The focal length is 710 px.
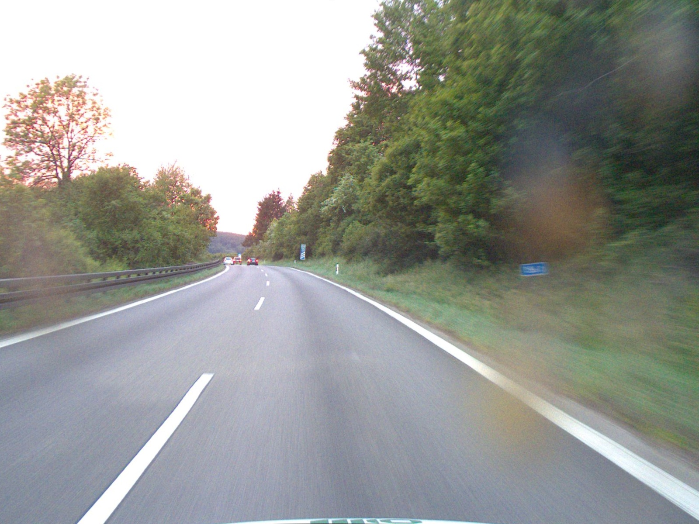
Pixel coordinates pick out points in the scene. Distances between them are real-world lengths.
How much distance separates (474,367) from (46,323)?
10.1 m

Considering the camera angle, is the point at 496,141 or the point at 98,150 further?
the point at 98,150

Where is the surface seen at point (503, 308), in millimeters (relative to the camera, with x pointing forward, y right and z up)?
(17982, 3906, -1133)

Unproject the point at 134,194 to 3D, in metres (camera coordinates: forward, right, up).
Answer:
(60.59, -18.60, 5.59)

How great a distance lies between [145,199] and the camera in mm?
62023

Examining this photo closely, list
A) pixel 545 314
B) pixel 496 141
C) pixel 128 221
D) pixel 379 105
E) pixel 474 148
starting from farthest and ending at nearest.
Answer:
1. pixel 128 221
2. pixel 379 105
3. pixel 496 141
4. pixel 474 148
5. pixel 545 314

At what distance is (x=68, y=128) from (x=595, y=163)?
2127 inches

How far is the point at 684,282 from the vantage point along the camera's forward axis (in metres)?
12.9

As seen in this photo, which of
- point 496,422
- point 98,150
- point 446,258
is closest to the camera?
point 496,422

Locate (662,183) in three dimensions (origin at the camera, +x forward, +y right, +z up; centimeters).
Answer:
(1816, 794, 192)

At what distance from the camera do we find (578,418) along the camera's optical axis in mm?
6854

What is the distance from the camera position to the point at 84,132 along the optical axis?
6639 centimetres

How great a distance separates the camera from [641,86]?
17744 millimetres

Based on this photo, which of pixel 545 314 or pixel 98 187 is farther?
pixel 98 187

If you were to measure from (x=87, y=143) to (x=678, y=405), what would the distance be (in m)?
62.3

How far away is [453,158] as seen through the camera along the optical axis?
82.4 feet

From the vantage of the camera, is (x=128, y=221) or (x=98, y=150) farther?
(x=98, y=150)

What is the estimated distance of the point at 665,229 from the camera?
15.6 meters

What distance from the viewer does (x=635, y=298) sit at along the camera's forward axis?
13.7 metres

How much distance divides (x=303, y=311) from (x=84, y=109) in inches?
2116

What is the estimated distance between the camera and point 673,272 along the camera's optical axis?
13.9 metres

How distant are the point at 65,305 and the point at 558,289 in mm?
12865

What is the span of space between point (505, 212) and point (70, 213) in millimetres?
40965
